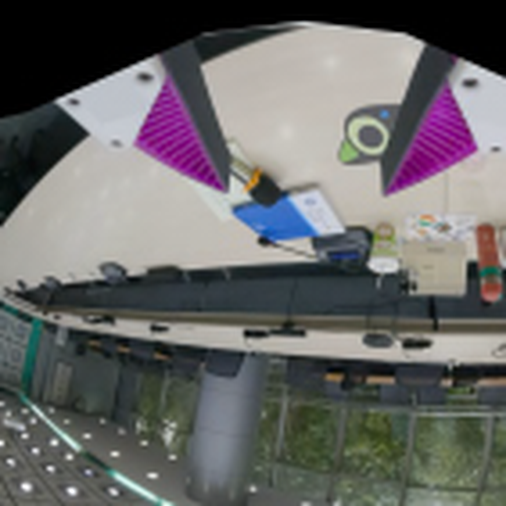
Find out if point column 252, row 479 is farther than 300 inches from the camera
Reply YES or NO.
NO

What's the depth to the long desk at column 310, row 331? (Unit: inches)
81.2 inches

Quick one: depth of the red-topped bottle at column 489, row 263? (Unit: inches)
26.4 inches

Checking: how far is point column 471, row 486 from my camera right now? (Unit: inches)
117.4 inches

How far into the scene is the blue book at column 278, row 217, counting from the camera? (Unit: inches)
36.9 inches

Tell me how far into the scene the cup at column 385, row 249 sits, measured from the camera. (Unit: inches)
32.5 inches

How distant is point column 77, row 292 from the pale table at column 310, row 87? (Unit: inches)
214.1 inches

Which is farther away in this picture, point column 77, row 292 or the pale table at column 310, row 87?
Point column 77, row 292

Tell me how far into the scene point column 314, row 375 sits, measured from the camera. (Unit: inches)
133.9 inches

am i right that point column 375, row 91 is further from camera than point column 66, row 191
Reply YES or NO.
NO

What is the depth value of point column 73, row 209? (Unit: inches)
47.4 inches

